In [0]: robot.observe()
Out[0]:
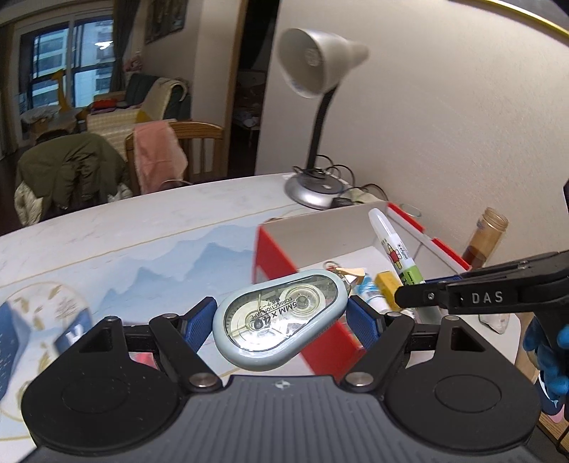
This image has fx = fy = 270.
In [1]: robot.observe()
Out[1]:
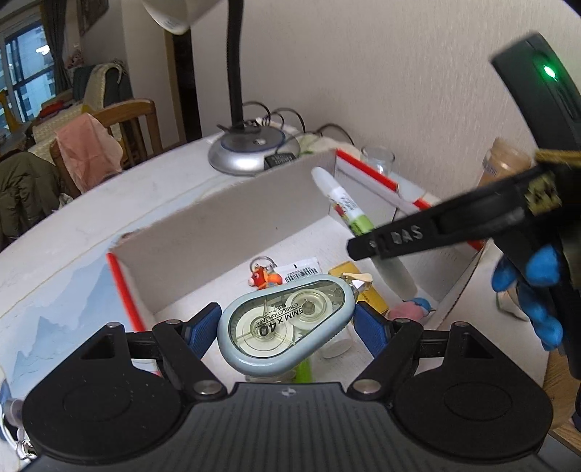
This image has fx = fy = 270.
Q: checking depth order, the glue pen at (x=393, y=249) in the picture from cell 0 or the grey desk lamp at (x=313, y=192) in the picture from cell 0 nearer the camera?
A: The glue pen.
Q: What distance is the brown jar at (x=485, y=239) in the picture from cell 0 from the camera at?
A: 0.399 m.
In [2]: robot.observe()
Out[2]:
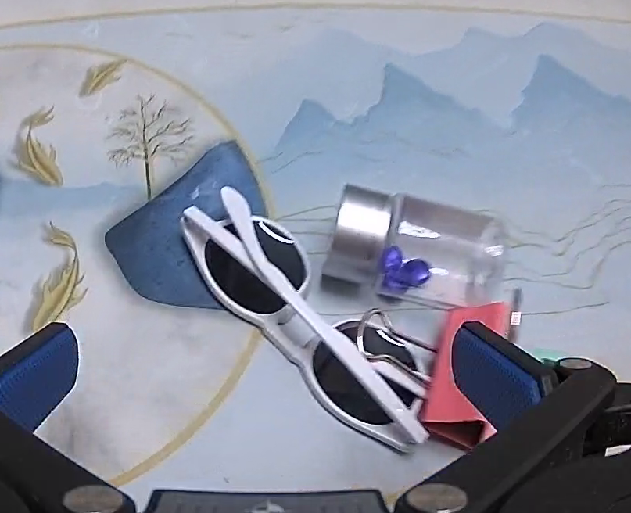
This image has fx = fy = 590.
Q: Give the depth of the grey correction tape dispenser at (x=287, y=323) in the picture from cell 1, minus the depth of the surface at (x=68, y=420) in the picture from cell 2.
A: -0.052 m.
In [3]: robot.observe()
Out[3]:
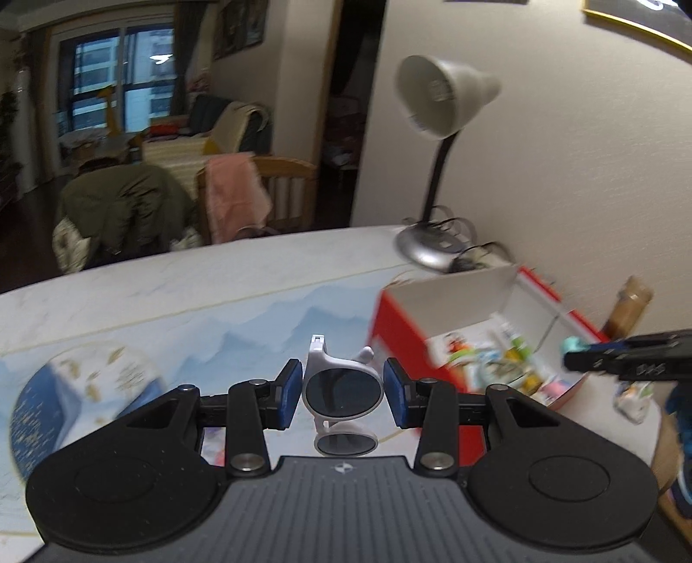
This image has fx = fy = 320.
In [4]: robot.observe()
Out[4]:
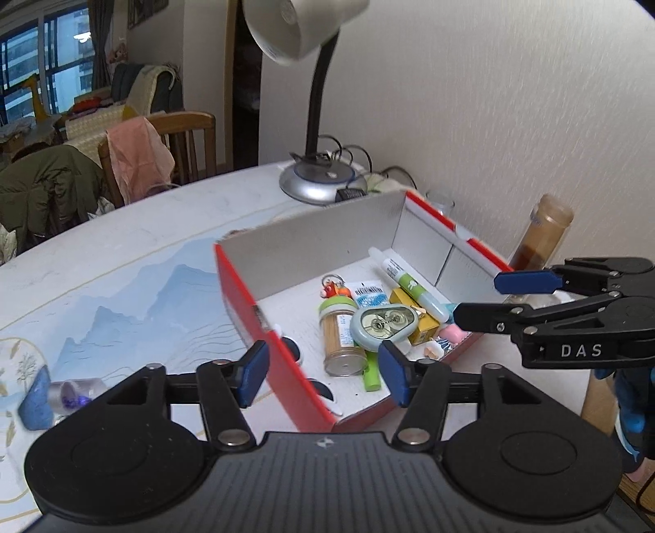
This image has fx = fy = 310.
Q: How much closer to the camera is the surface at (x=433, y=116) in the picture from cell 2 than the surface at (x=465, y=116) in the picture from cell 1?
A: 0.056 m.
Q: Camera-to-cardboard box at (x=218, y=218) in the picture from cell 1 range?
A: 0.265 m.
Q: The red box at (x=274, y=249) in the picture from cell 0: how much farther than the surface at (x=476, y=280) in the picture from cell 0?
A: 0.202 m.
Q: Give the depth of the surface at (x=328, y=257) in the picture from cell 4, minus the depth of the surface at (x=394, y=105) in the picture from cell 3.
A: -0.561 m.
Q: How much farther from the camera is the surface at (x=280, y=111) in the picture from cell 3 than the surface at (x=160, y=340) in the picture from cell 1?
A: 1.741 m.
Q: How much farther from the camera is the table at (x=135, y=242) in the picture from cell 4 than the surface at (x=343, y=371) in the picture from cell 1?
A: 0.201 m.
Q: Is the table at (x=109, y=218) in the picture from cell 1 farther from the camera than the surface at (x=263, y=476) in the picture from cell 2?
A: Yes.
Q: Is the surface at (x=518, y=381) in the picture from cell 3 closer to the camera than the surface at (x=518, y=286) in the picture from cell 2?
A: No.
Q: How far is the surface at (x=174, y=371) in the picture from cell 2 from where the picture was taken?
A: 0.209 m.
